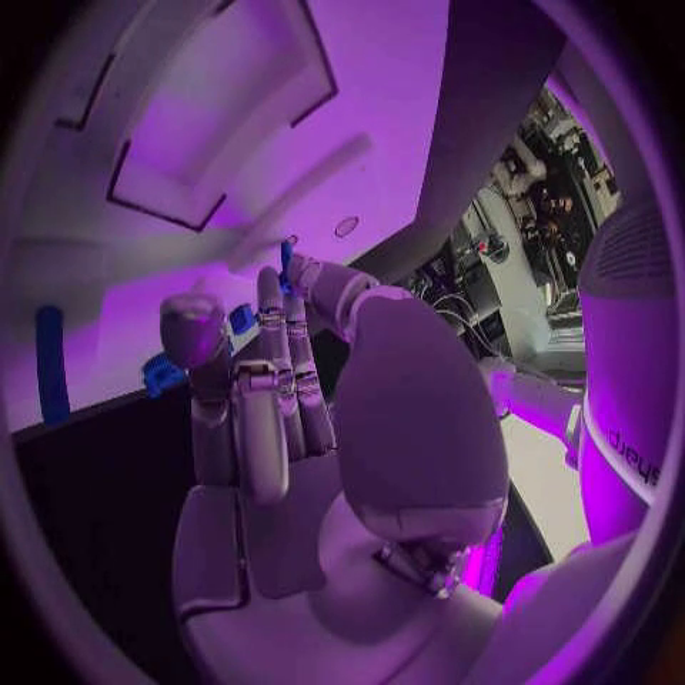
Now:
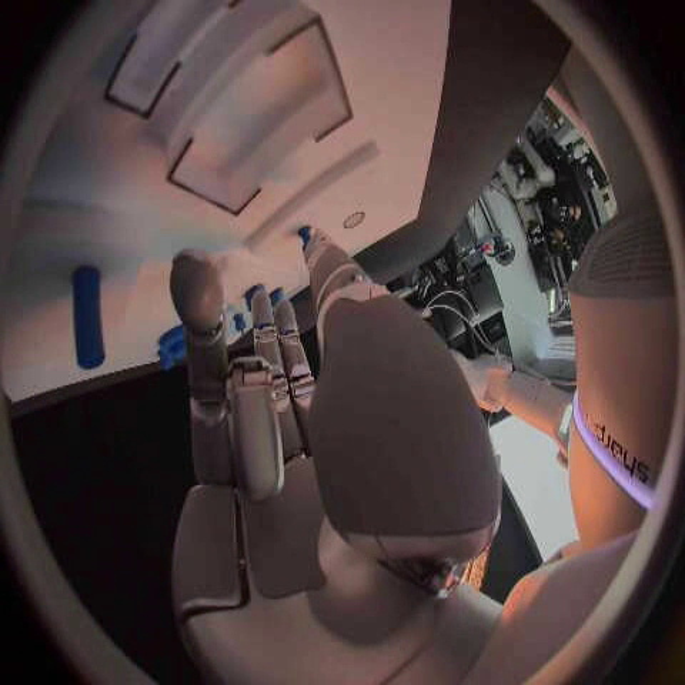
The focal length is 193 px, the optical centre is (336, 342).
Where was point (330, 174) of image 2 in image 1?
[315, 174]
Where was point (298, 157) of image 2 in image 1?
[274, 154]
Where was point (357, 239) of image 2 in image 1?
[351, 246]
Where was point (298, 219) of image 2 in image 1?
[281, 229]
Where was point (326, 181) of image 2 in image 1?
[310, 183]
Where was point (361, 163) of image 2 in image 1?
[352, 159]
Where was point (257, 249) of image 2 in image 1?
[235, 267]
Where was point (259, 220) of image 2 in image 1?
[234, 234]
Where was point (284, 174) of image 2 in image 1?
[259, 177]
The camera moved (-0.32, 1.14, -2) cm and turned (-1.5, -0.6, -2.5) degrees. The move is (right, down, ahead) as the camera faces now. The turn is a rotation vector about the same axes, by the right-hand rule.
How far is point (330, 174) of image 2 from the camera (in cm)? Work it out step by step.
Same point in image 1: (315, 174)
Lens distortion: too large to triangulate
Estimated depth ≈ 10.8 cm
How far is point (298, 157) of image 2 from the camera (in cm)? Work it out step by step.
Same point in image 1: (274, 154)
Lens distortion: too large to triangulate
Estimated depth ≈ 8.7 cm
